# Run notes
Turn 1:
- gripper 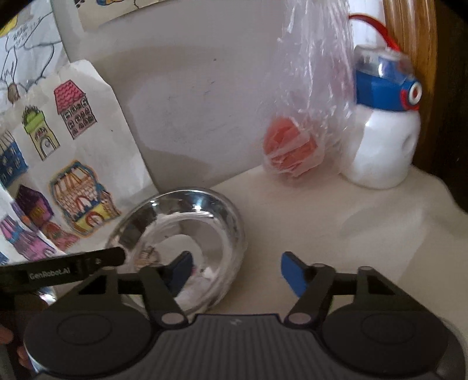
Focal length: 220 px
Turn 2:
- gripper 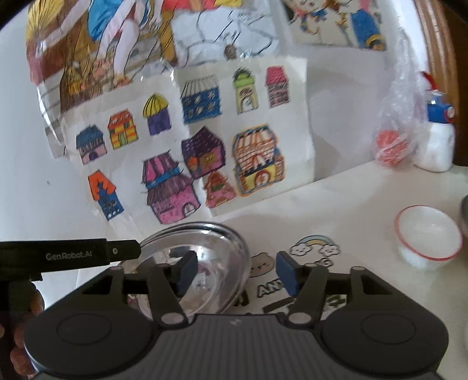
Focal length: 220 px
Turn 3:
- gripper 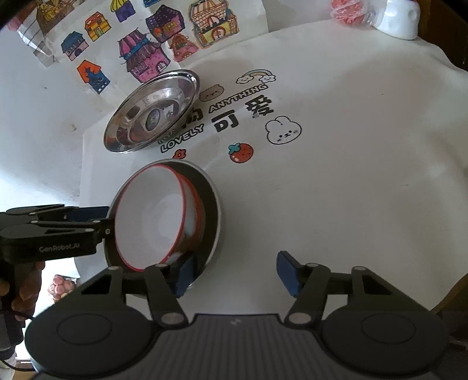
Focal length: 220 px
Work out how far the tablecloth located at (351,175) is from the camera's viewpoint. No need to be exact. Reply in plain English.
Maybe 195 mm.

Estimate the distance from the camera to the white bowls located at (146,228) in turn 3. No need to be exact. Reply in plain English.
170 mm or so.

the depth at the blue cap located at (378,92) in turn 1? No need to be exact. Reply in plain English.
Approximately 152 mm.

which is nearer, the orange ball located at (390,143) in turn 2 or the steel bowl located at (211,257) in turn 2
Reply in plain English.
The nearer one is the steel bowl.

